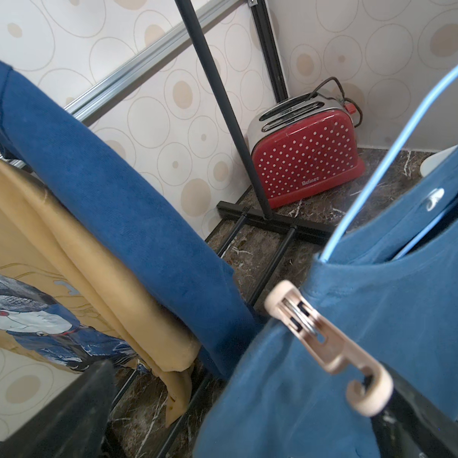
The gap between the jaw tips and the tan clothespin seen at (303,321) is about 3.1 centimetres.
